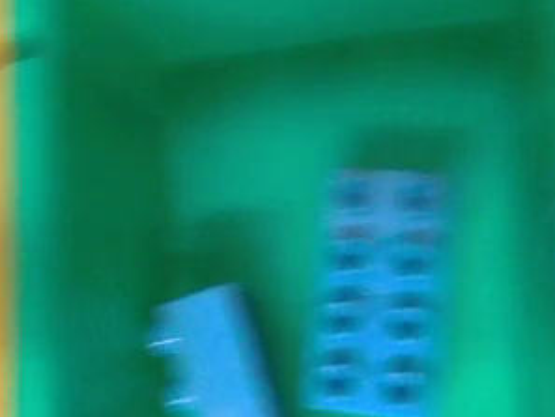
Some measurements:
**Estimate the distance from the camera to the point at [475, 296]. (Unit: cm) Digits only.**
20.3

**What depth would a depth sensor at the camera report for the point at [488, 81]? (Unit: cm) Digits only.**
21.0

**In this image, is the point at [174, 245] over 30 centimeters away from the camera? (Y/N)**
N

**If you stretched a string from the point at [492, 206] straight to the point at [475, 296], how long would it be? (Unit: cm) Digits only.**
2.5

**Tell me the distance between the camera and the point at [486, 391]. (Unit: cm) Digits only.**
19.8

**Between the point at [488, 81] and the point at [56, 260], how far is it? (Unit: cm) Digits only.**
12.9

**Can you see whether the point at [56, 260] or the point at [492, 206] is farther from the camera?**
point at [492, 206]

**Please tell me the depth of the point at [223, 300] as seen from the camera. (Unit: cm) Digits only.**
18.3

